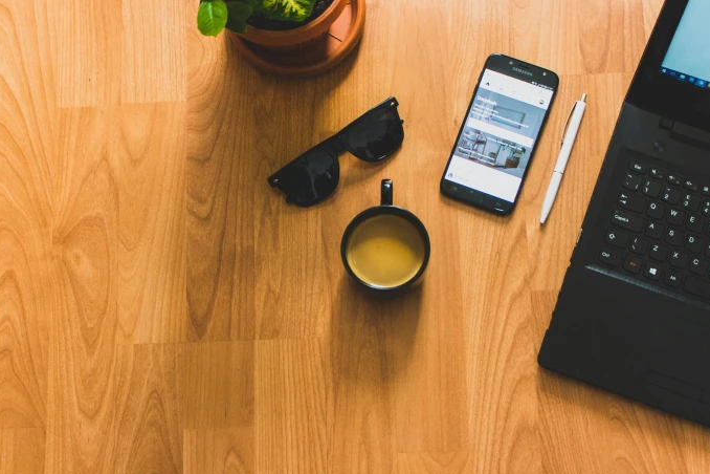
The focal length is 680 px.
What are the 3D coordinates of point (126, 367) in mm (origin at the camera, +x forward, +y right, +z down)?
(740, -246, 140)

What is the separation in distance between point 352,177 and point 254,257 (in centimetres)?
14

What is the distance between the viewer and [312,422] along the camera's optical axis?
2.36ft

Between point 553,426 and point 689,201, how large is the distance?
0.27 metres

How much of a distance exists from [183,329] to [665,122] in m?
0.56

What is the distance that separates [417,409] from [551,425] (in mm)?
141

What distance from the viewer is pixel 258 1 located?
589 mm

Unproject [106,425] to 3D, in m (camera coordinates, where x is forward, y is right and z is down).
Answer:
(0.73, -0.26, 0.20)

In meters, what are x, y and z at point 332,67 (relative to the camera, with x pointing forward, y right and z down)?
(0.76, -0.03, -0.19)

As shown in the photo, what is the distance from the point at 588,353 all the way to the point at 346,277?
264 mm

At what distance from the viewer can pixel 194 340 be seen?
0.74m

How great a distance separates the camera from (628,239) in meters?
0.70

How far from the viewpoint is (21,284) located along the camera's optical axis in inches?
30.1

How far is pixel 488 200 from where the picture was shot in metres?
0.73

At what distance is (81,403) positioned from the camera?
738mm

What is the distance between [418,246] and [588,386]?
23 cm

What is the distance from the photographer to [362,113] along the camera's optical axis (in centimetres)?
76

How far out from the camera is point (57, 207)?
77 centimetres
